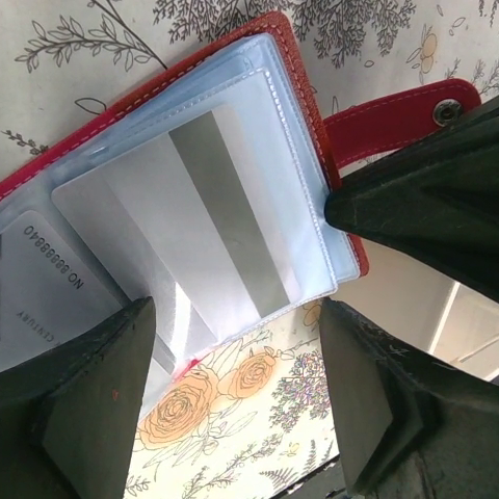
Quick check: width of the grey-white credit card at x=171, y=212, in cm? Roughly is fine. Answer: The estimated width of the grey-white credit card at x=171, y=212 is 6 centimetres.
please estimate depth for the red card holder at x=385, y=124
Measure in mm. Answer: The z-distance from the camera to the red card holder at x=385, y=124 is 153 millimetres.
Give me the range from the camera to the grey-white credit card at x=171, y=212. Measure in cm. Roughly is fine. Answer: The z-distance from the camera to the grey-white credit card at x=171, y=212 is 14 centimetres.
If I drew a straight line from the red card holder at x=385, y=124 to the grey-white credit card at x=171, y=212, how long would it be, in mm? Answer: From the red card holder at x=385, y=124 to the grey-white credit card at x=171, y=212 it is 79 millimetres.
